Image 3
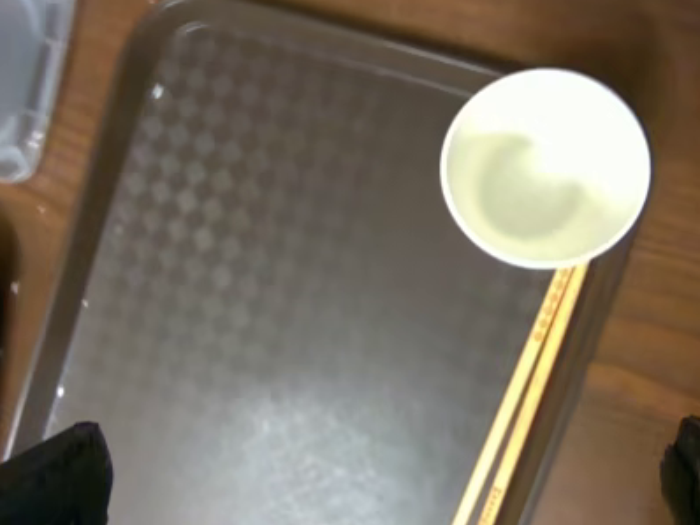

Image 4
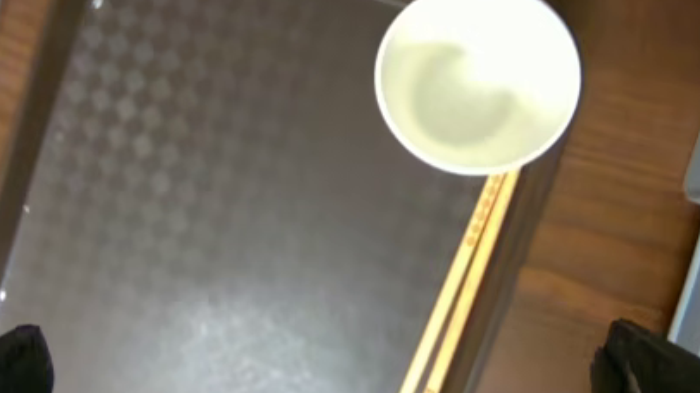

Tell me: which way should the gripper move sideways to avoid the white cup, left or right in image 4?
left
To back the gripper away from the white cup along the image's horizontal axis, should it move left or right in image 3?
left
